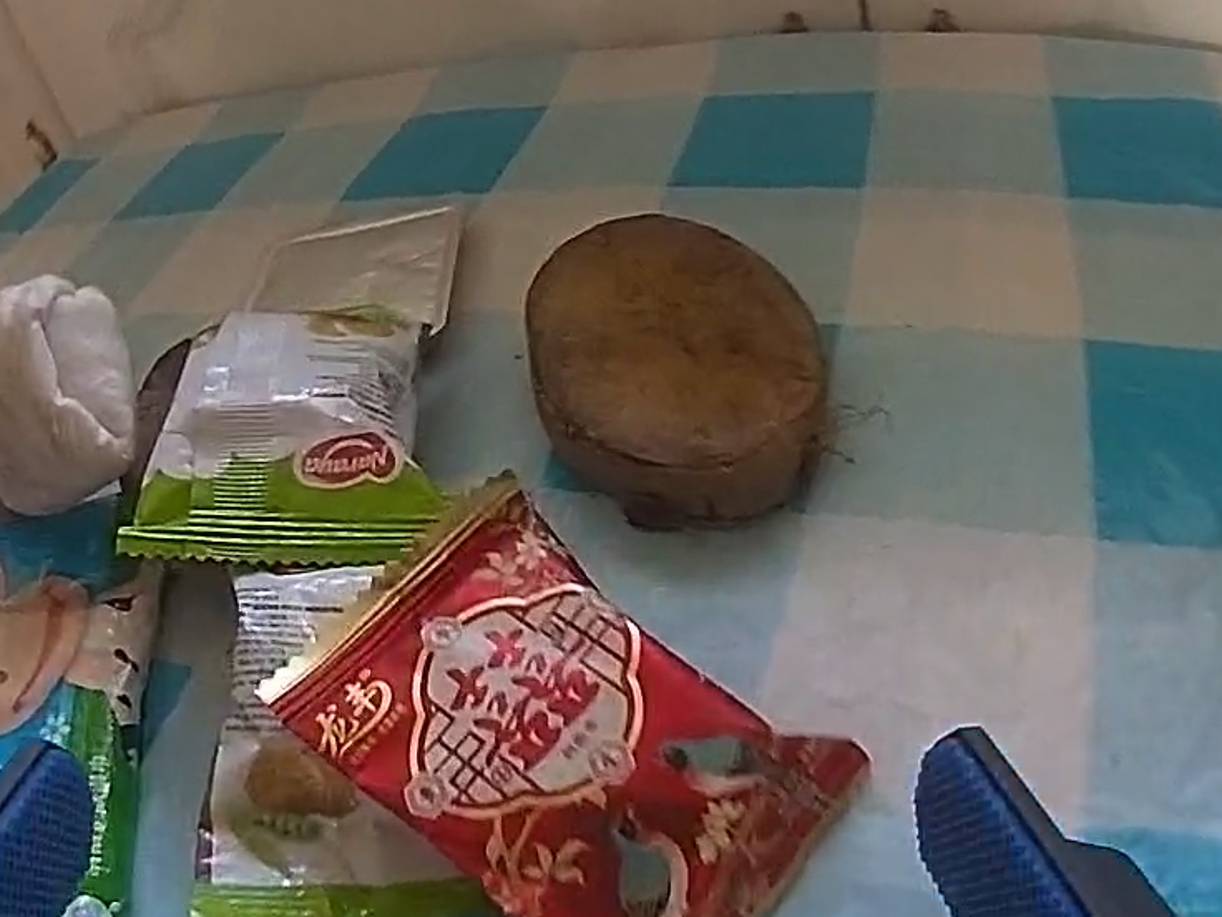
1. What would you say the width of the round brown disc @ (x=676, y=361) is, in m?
approx. 0.058 m
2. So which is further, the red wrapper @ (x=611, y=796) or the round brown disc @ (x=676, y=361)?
the round brown disc
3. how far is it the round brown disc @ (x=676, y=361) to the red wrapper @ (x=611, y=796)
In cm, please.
approx. 9.6 cm
